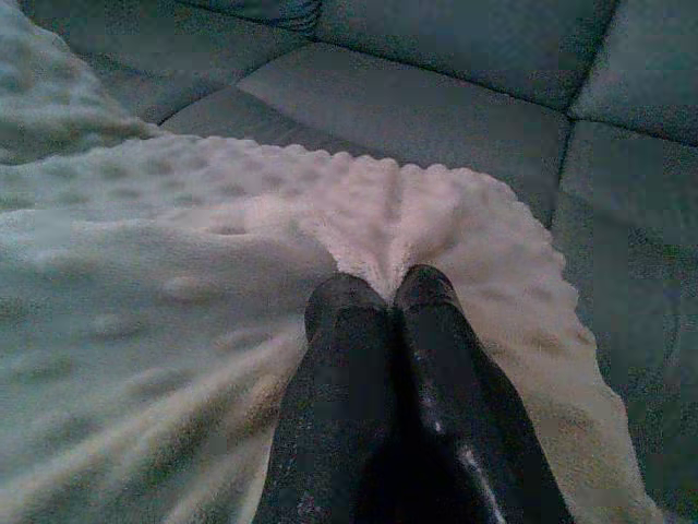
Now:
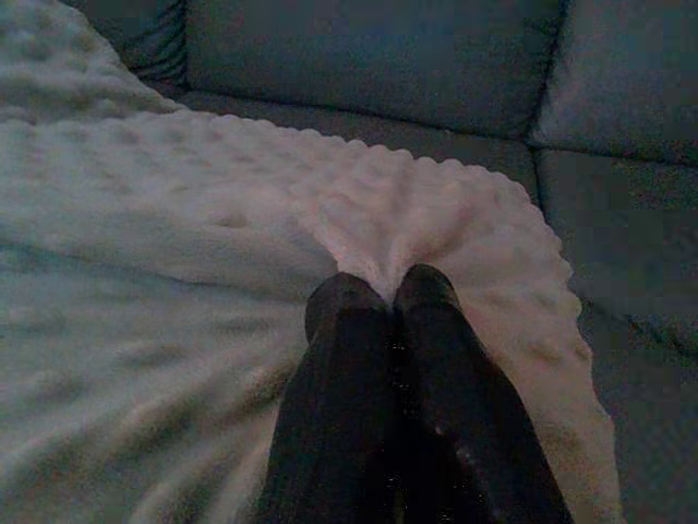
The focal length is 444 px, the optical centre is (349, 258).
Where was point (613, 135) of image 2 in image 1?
[645, 117]
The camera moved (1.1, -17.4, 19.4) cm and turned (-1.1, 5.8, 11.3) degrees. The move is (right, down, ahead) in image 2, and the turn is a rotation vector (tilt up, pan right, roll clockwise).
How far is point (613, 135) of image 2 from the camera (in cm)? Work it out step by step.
Same point in image 1: (645, 117)
Lens distortion: small
Without the rotation = (645, 117) rotated by (1.1, -5.8, -11.3) degrees = (554, 67)
Shift in y = 67 − 135 = -68 px
Pixels from centre = 67 − 258 = -191 px
Depth = (focal length × move down − pixels from centre × move ahead) / shift = (444 × (-17.4) − (-191) × 19.4) / (-68) = (-7725.6 − (-3705.4)) / (-68) = -4020.2 / (-68) = 59.1 cm
